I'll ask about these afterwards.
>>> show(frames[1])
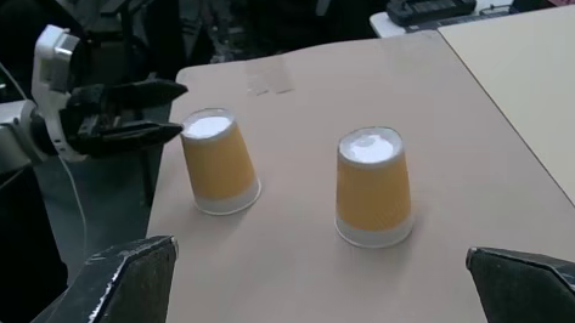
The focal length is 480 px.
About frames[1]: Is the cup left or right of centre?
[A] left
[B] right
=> B
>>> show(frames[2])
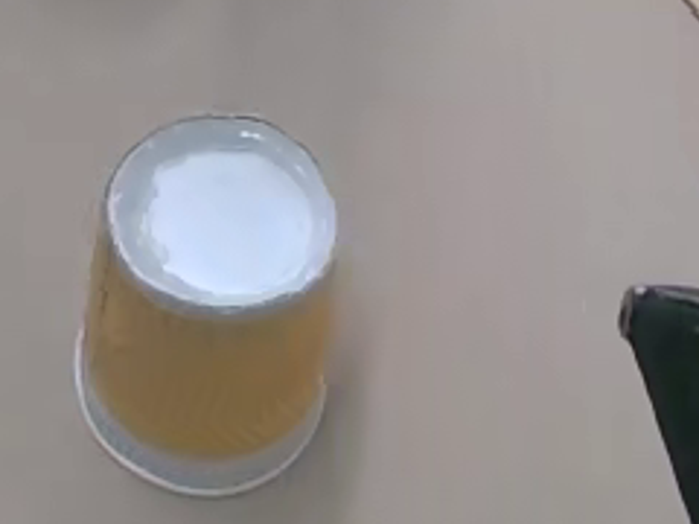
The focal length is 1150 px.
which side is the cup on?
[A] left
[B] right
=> A
